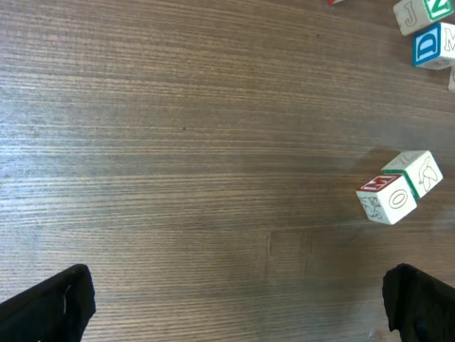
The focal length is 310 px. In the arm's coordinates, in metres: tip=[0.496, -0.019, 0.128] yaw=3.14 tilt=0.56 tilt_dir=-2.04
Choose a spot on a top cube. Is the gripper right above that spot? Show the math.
Top cube: pixel (412, 14)
Spot straight below the gripper: (191, 222)
Error right in the image ~ 0.188 m
Error up in the image ~ 0.180 m
Image right, in the arm's axes = (cos(yaw), sin(yaw)) = (cos(3.14), sin(3.14)) = (-1.000, 0.002)
Image up, in the arm's axes = (-sin(yaw), cos(yaw)) = (-0.002, -1.000)
Move = error right * image right + error up * image up = 0.188 * (-1.000, 0.002) + 0.180 * (-0.002, -1.000) = (-0.188, -0.180) m
Goal = tip + move = (0.496, -0.019) + (-0.188, -0.180) = (0.308, -0.199) m
Length of the move = sqrt((-0.188)**2 + (-0.180)**2) = 0.260 m
Lined up (within 0.02 m)? 0.260 >= 0.02, so no
